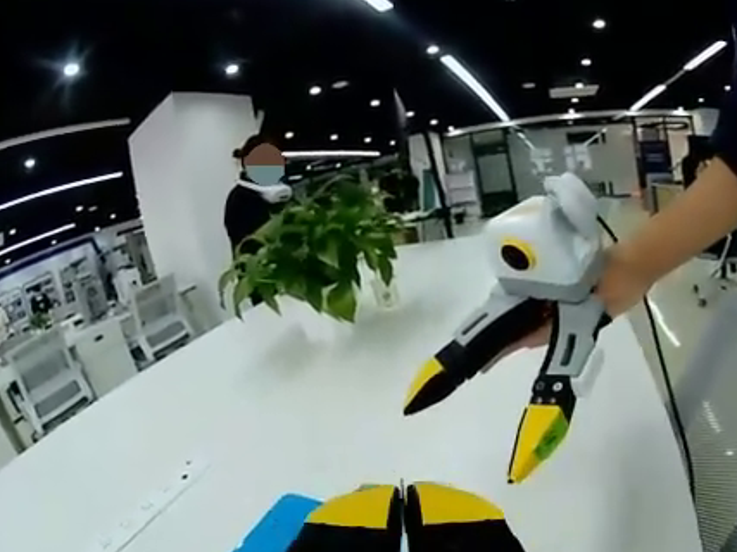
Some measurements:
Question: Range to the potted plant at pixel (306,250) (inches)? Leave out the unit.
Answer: 26.3

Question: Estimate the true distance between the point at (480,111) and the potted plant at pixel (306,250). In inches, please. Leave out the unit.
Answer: 215.2

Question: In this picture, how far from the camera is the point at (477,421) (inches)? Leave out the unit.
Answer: 15.8

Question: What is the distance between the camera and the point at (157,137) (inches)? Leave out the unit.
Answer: 115.2

